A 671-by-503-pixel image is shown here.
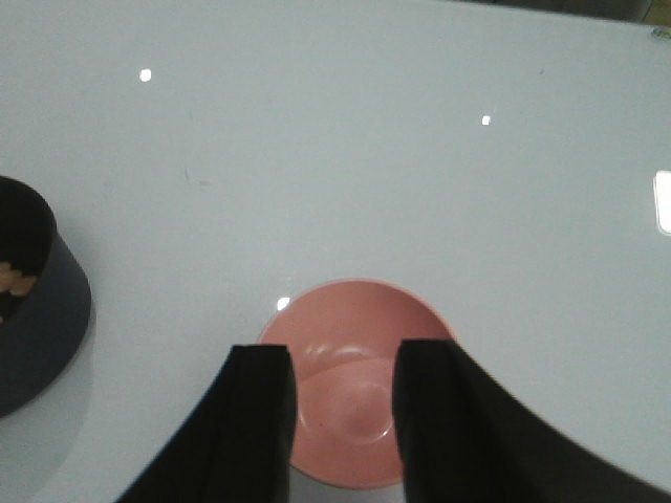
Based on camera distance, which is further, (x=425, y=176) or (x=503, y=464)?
(x=425, y=176)

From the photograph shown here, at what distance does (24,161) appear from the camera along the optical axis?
0.523m

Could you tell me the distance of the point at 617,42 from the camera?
2.082 ft

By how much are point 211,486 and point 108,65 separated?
65.6 cm

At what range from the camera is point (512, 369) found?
1.237ft

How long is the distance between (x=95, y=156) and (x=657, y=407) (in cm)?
53.1

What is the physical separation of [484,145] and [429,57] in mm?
162

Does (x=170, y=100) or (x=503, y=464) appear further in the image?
(x=170, y=100)

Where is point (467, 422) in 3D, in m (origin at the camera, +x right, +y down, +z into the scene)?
(0.023, 0.031, 0.089)

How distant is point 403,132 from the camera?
0.542 m

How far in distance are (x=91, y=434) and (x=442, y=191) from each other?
349 mm

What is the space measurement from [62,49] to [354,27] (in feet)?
1.203

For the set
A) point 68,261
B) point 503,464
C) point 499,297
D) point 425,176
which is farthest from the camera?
point 425,176

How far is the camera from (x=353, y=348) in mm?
372

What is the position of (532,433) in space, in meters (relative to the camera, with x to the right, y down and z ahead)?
(0.030, 0.030, 0.079)

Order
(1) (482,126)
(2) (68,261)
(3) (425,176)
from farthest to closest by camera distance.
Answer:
(1) (482,126), (3) (425,176), (2) (68,261)

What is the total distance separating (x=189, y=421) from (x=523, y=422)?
0.179ft

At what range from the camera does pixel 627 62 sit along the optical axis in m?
0.609

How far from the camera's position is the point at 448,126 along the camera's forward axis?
1.794 ft

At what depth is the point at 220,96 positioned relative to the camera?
585 mm

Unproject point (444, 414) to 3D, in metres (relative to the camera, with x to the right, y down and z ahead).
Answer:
(0.020, 0.031, 0.092)

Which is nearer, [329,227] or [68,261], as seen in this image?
[68,261]

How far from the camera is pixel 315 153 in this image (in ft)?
1.719
